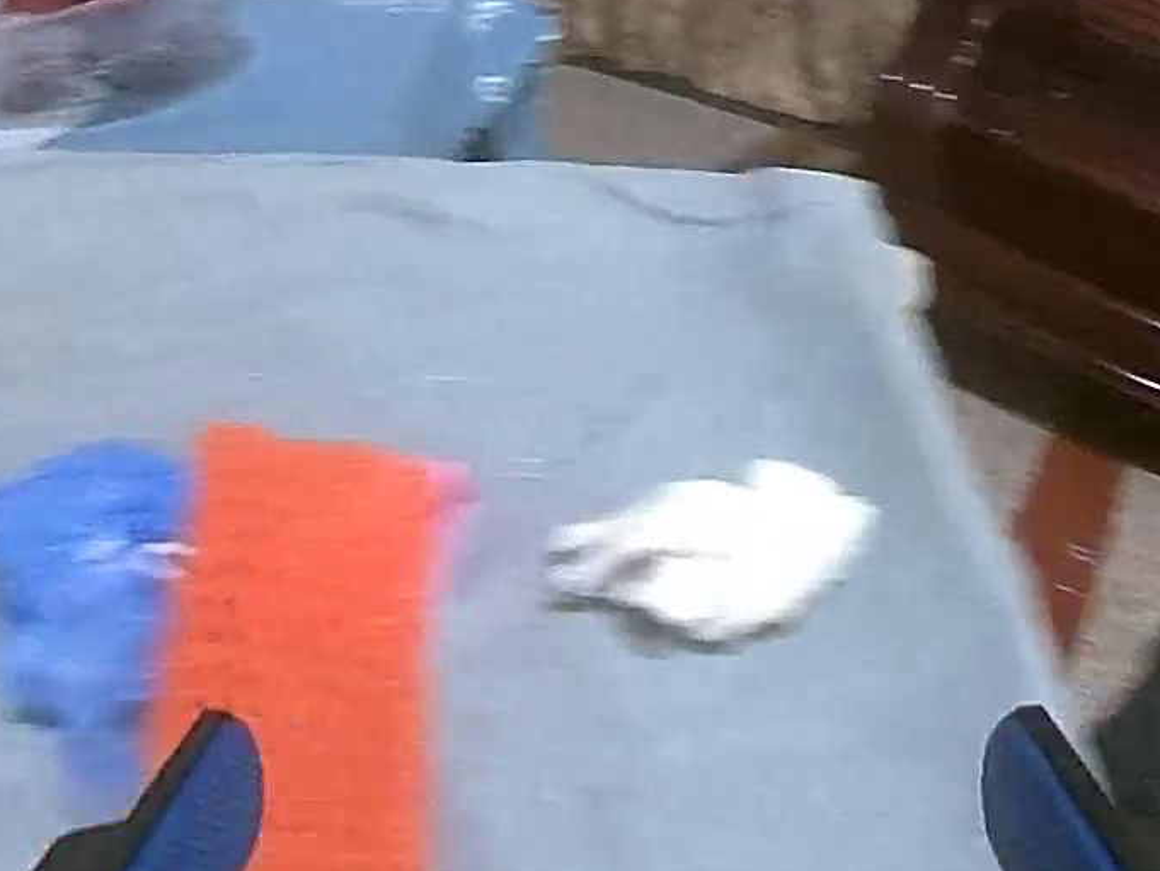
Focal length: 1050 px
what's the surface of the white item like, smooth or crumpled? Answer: crumpled and bunched up
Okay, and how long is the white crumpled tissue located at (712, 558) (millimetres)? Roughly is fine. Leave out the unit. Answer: 100
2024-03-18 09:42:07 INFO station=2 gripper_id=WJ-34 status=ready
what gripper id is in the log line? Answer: it's WJ-34
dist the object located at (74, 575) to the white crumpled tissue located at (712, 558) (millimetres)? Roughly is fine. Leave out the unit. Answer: 179
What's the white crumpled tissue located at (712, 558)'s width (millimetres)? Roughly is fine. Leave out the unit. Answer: 51
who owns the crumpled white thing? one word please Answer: unknown
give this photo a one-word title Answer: fabrics
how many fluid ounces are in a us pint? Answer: there are 16 us fluid ounces in a us pint.
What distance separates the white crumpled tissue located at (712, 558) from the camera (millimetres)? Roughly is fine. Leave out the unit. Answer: 305
